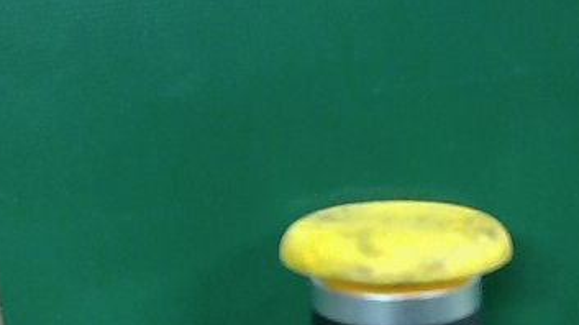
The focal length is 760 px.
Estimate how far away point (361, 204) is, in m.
0.14
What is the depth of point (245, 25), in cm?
13.6
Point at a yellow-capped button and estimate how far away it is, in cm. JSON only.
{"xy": [368, 247], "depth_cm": 12.4}
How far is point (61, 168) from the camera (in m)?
0.14
